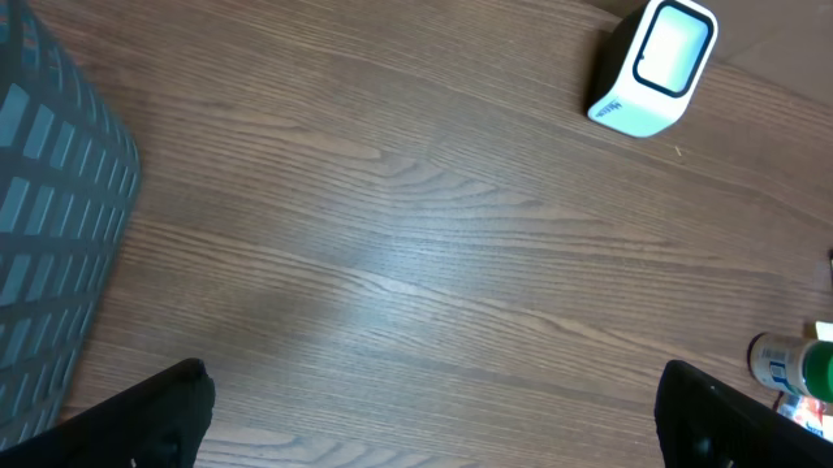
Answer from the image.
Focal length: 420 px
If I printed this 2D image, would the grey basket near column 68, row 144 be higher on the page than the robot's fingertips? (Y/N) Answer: Y
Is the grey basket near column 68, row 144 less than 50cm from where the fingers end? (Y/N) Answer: Y
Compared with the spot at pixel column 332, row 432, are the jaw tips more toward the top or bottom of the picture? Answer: top
